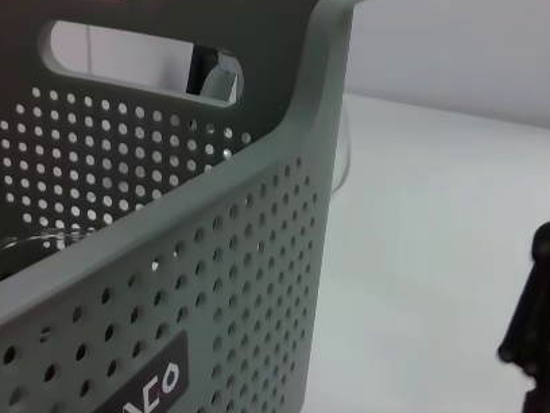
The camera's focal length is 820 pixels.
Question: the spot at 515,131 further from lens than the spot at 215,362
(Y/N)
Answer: Y

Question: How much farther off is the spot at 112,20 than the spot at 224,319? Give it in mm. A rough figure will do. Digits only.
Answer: 139

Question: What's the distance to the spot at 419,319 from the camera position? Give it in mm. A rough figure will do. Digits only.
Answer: 466

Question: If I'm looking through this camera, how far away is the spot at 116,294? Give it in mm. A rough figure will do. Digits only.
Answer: 195

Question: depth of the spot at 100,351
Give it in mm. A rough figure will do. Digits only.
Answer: 194

